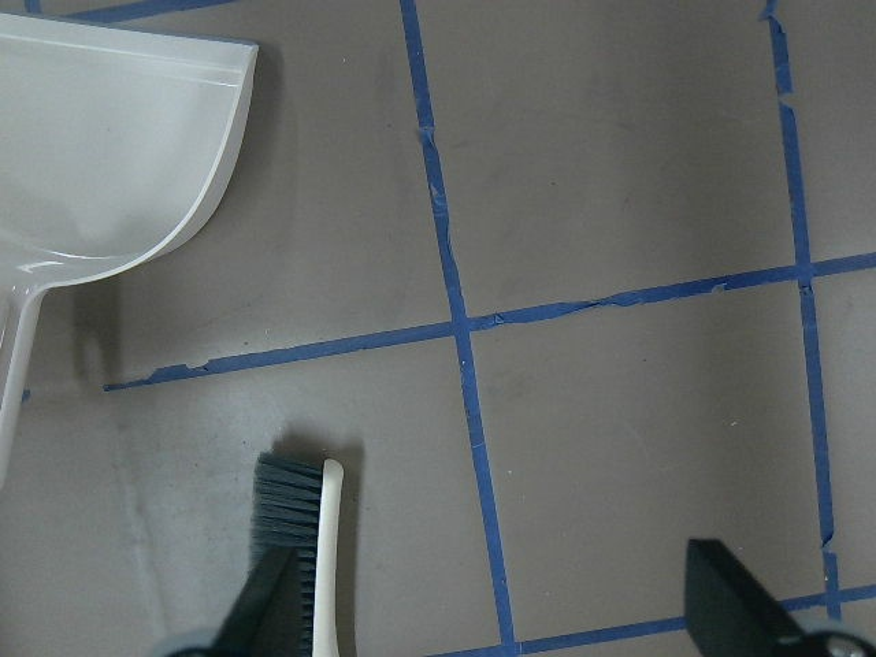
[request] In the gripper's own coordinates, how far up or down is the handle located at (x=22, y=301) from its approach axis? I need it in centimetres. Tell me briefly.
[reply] You'd move 4.8 cm up.
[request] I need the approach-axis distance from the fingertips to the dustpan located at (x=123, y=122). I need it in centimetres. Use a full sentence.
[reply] In the pointing direction, the distance still to close between the jaws and the dustpan located at (x=123, y=122) is 27.9 cm.
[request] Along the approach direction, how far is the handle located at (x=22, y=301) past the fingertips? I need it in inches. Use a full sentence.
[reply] The along-axis distance from the fingertips to the handle located at (x=22, y=301) works out to 9.2 in.
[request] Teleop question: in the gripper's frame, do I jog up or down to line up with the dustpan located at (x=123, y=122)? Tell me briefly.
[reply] Shift up.
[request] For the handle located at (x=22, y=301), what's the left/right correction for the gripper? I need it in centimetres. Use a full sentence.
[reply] The lateral offset of the handle located at (x=22, y=301) from the gripper fingertips is 26.9 cm left.
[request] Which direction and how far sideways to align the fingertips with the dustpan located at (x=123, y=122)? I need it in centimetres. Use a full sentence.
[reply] Centering the tool tip on the dustpan located at (x=123, y=122) calls for a sideways translation of 22.3 cm left.
